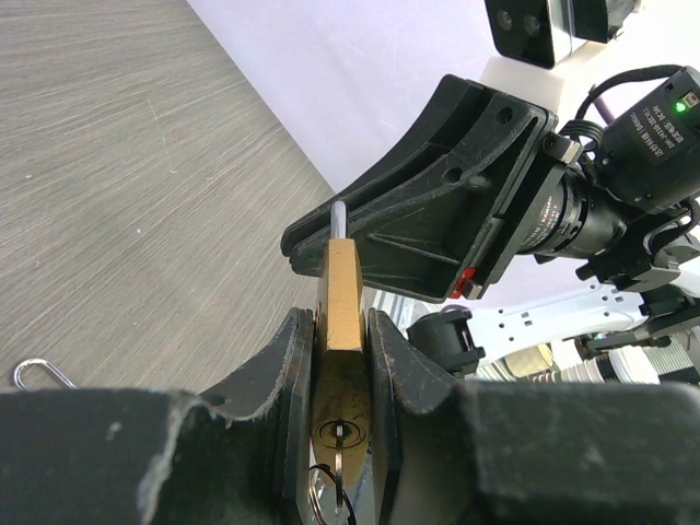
greater camera distance (the point at column 143, row 92, the point at column 77, row 298) = point at column 143, row 92
sensor-to-point at column 197, row 115 distance (cm) = 53.4
distance from the point at column 488, row 270 to the point at column 260, row 404 (cm) = 16.6
camera depth of the point at column 212, row 90 (cm) = 58.5
estimated depth of the point at column 260, row 404 (cm) = 6.9
true distance the point at column 197, row 115 to the point at column 212, row 90 (cm) = 7.3
depth reading for the point at column 328, row 136 (cm) = 73.2
spatial distance the point at column 143, row 92 to the point at column 328, row 136 (cm) = 32.2
